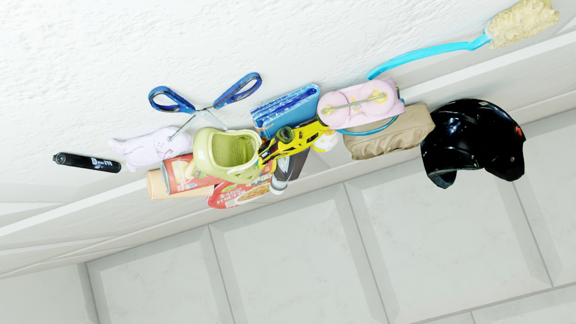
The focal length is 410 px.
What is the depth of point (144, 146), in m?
0.579
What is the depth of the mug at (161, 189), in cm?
84.5
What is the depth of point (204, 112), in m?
0.516
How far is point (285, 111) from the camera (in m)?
0.620
